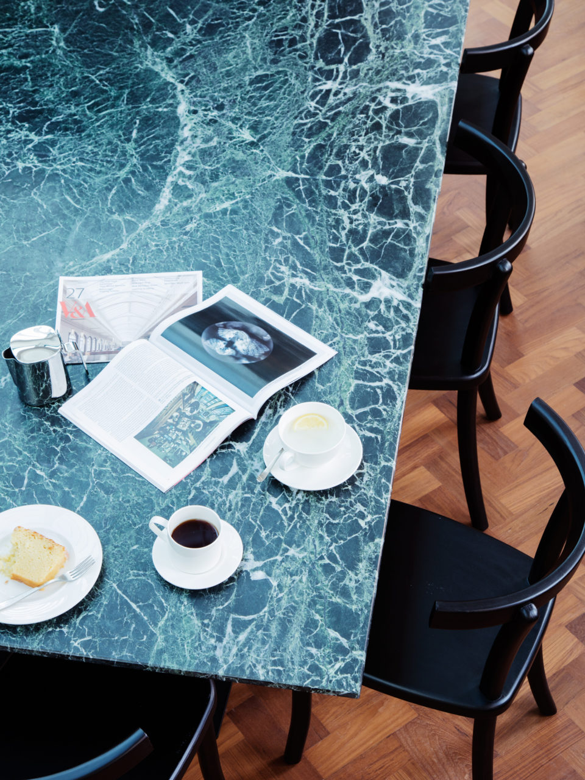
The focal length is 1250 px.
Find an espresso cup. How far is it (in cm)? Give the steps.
Location: (191, 537)
Edges: (155, 515), (216, 562)
Apparent span = √((216 − 155)² + (562 − 515)²) = 77 px
True span ≈ 11.4 cm
Distance = focal length × true span ÷ apparent span = 1250 × 11.4 ÷ 77 = 185.1 cm
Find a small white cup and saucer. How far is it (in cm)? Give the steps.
Location: (312, 448)
Edges: (264, 445), (362, 450)
Apparent span = √((362 − 264)² + (450 − 445)²) = 98 px
True span ≈ 15.7 cm
Distance = focal length × true span ÷ apparent span = 1250 × 15.7 ÷ 98 = 200.3 cm
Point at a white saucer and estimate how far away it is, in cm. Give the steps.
Location: (318, 472)
Edges: (266, 465), (361, 461)
Apparent span = √((361 − 266)² + (465 − 461)²) = 95 px
True span ≈ 15.1 cm
Distance = focal length × true span ÷ apparent span = 1250 × 15.1 ÷ 95 = 198.7 cm
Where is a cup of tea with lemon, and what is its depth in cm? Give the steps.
Location: (311, 434)
Edges: (279, 465), (336, 409)
Apparent span = √((336 − 279)² + (465 − 409)²) = 80 px
True span ≈ 12.8 cm
Distance = focal length × true span ÷ apparent span = 1250 × 12.8 ÷ 80 = 200.0 cm
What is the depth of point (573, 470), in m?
1.946
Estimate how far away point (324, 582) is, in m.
1.872
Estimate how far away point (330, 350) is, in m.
2.156
